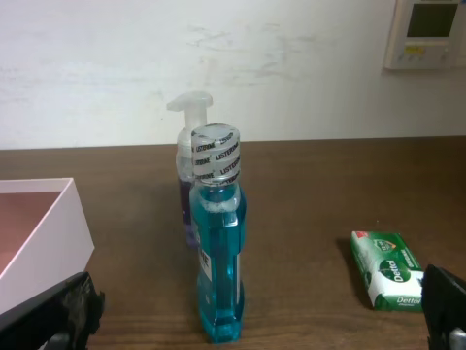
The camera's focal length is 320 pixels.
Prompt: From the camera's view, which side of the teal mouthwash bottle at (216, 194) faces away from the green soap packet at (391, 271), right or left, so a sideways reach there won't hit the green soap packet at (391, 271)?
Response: Left.

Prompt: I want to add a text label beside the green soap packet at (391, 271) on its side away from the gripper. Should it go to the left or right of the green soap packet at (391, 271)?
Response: Right.

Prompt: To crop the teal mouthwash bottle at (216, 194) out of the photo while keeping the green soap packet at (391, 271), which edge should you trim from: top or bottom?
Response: Top.

